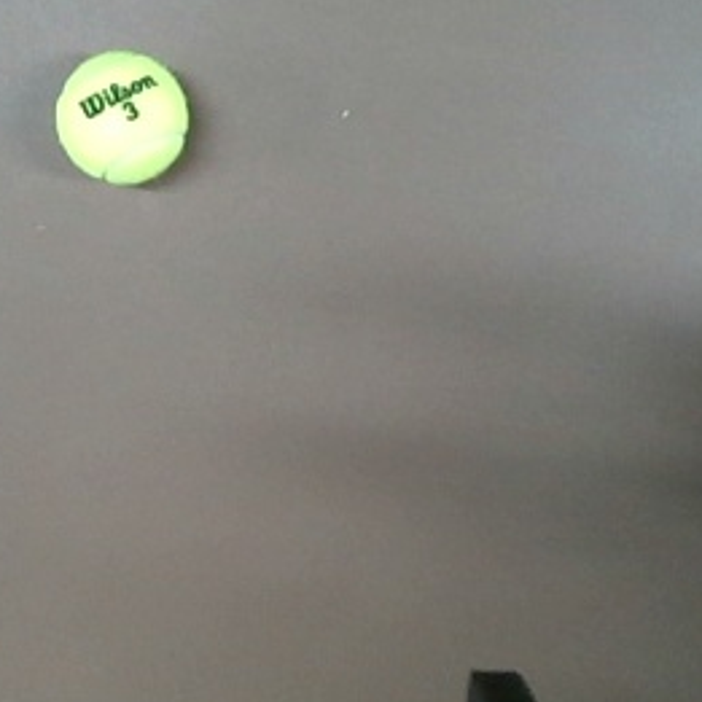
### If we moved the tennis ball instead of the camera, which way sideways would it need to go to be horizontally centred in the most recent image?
right

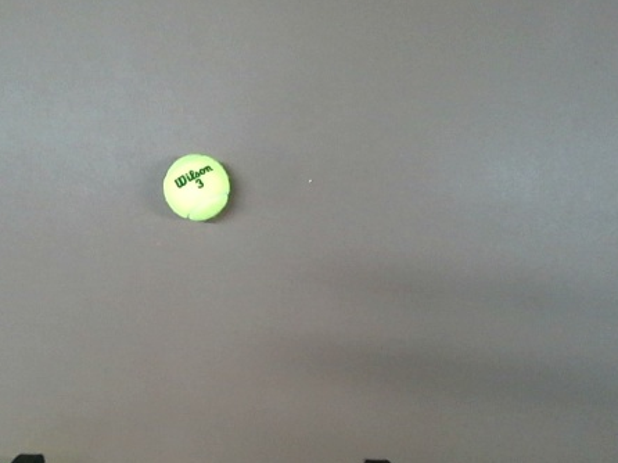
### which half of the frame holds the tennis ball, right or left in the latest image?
left

